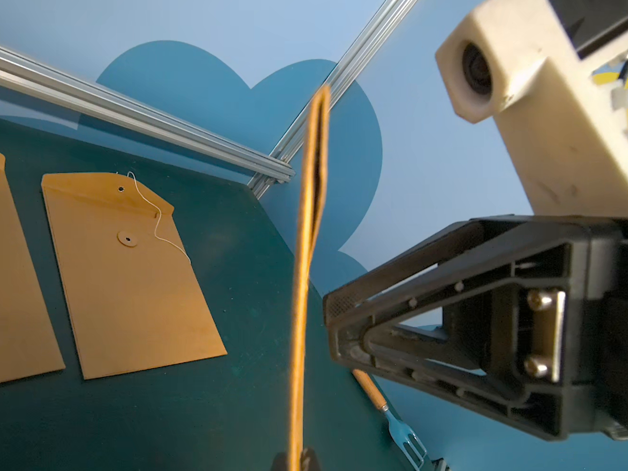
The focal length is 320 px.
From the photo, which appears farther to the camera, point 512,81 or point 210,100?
point 210,100

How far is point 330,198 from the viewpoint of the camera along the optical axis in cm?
73.1

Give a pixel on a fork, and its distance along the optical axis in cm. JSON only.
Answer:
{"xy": [401, 430], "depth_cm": 53.3}

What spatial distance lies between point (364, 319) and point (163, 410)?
263 mm

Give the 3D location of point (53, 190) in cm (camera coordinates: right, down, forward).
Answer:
(-30.4, -4.8, 36.0)

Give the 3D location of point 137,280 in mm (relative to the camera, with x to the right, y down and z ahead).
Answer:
(-212, 52, 363)

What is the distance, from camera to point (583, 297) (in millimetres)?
111

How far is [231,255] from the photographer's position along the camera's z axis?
0.54 metres

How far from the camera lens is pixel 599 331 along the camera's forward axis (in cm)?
11.3

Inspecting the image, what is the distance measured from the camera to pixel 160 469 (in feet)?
0.83

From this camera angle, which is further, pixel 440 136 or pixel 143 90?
pixel 440 136

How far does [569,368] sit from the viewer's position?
0.365 feet

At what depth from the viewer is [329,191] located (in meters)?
0.73

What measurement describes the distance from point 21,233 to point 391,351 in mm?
368

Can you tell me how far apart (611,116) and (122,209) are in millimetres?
465

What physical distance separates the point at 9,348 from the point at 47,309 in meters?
0.05

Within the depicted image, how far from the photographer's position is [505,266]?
0.408 ft

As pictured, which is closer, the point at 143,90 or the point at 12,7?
the point at 12,7
